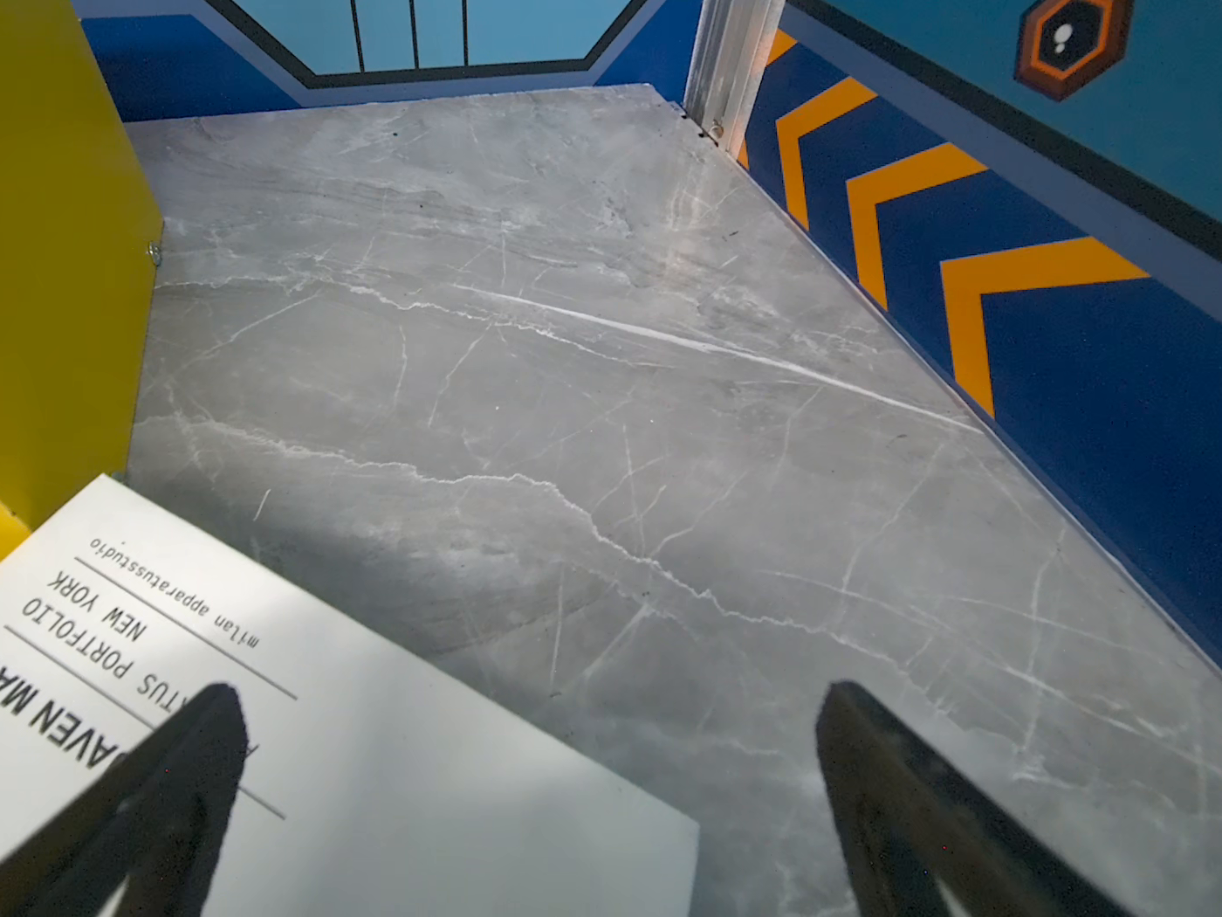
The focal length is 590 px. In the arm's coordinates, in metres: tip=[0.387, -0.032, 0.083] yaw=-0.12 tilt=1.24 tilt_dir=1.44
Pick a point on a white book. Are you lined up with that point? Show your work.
White book: at (411, 802)
Where the gripper would land if lowered straight down: (513, 792)
Error right in the picture ≈ -0.022 m
Error up in the picture ≈ -0.002 m
Picture right, in the arm's axes = (cos(yaw), sin(yaw)) = (cos(-0.12), sin(-0.12)) = (0.993, -0.120)
Picture up, in the arm's axes = (-sin(yaw), cos(yaw)) = (0.120, 0.993)
Move = error right × picture right + error up × picture up = -0.022 × (0.993, -0.120) + (-0.002) × (0.120, 0.993) = (-0.022, 0.001) m
Goal = tip + move = (0.387, -0.032) + (-0.022, 0.001) = (0.365, -0.031) m
Distance to move = √((-0.022)² + 0.001²) = 0.022 m
Lined up (within 0.02 m)? 0.022 ≥ 0.02, so no
